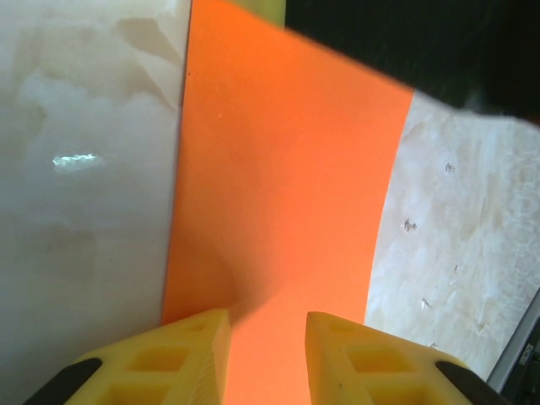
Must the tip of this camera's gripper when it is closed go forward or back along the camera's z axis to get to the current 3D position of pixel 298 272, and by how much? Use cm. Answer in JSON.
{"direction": "forward", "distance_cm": 2.0}

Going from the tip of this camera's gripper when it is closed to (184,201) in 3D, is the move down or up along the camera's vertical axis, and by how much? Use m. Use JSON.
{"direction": "up", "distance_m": 0.035}

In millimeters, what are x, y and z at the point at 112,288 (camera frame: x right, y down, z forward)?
(-34, 19, 74)

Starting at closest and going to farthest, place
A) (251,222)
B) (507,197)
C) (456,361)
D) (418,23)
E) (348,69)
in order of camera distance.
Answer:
(418,23) → (456,361) → (251,222) → (348,69) → (507,197)

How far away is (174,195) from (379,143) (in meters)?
0.09

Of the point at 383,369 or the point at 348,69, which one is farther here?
the point at 348,69

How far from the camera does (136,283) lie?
78 millimetres

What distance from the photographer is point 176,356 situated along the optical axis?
72mm

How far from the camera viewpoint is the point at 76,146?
0.07 m

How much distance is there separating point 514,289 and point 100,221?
1.317 feet

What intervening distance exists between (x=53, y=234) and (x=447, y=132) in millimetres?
191

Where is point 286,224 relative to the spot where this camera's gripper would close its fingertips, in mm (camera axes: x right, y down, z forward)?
(6, -28, 13)

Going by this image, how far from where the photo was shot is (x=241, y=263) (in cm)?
9.8

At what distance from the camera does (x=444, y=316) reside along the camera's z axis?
0.697 ft

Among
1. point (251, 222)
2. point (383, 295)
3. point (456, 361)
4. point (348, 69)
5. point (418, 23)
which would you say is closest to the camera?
point (418, 23)

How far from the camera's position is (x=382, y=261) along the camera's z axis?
0.15 meters

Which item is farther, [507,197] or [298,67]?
[507,197]

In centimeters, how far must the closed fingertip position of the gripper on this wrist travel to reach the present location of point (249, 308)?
1.0

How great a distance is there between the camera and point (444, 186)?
0.616ft

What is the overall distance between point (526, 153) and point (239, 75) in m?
0.33

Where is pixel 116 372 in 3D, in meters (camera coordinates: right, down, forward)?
(-0.027, 0.031, 0.060)

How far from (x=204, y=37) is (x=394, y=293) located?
14.2cm

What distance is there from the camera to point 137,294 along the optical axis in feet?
0.26

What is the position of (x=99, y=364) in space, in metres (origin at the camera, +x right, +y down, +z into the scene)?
(-0.031, 0.030, 0.062)

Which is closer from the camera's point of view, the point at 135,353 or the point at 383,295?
the point at 135,353

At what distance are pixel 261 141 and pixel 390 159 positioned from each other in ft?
0.24

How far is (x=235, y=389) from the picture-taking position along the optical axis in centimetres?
10.3
